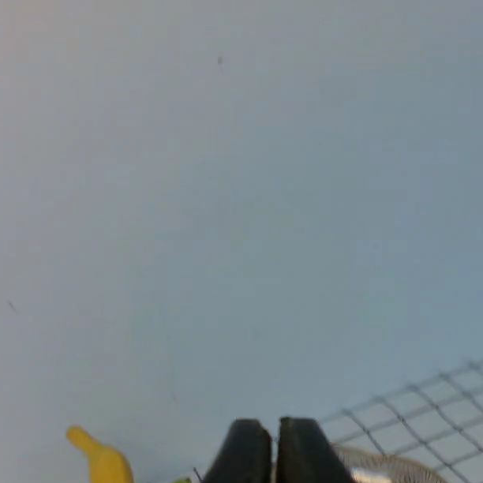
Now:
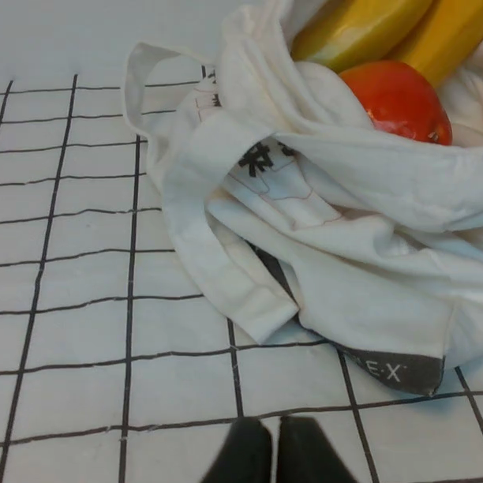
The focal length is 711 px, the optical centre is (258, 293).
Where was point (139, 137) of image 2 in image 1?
out of view
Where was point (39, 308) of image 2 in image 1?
out of view
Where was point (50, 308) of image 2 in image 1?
out of view
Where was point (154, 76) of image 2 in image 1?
out of view
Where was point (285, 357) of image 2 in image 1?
out of view
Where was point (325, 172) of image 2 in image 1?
out of view
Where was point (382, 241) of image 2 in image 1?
out of view
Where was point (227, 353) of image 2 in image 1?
out of view
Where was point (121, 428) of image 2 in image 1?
out of view
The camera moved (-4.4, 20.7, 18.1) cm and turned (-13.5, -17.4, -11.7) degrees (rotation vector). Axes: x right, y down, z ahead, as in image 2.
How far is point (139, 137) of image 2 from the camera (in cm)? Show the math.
Same point in image 1: out of view, so can't triangulate
Estimated depth ~ 46.7 cm
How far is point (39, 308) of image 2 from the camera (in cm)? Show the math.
Same point in image 1: out of view, so can't triangulate
Estimated depth ~ 34.6 cm
